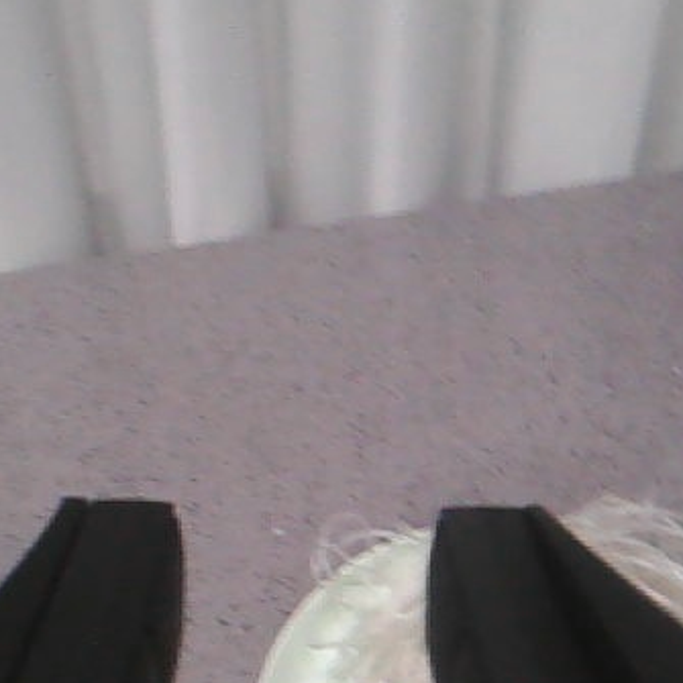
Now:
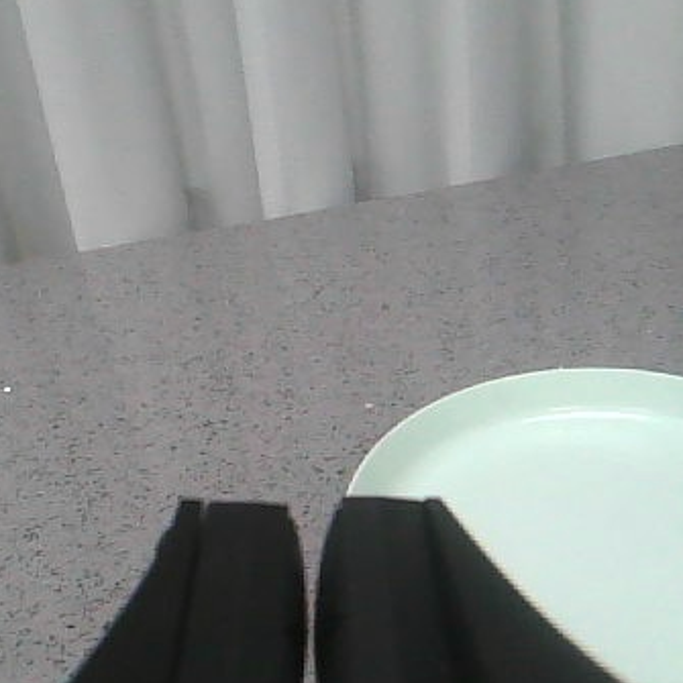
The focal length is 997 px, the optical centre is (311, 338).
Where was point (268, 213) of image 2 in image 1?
[178, 238]
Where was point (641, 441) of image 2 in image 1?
hidden
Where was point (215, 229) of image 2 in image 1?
[122, 255]
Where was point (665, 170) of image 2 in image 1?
[591, 217]
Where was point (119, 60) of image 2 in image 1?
[14, 76]
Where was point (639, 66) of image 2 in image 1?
[573, 100]
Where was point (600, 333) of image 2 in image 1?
[521, 448]
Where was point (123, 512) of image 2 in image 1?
hidden
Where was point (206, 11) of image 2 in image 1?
[114, 23]
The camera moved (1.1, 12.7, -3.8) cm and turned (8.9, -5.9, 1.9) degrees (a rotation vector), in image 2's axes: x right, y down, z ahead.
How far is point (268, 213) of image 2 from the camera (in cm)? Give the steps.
Match in image 1: (178, 238)
Lens distortion: small
Without the rotation = (178, 238) rotated by (-8.9, 5.9, -1.9) degrees = (281, 396)
Disparity in y = 396 − 213 = 183 px
Pixels from centre = 396 − 338 = 58 px
Depth = (focal length × move down − pixels from centre × move ahead) ÷ disparity = (997 × 12.7 − 58 × (-3.8)) ÷ 183 = (12661.9 − (-220.4)) ÷ 183 = 12882.3 ÷ 183 = 70.4 cm
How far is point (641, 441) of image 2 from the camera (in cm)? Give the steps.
Match in image 1: hidden, so can't triangulate
Depth ≈ 41.4 cm
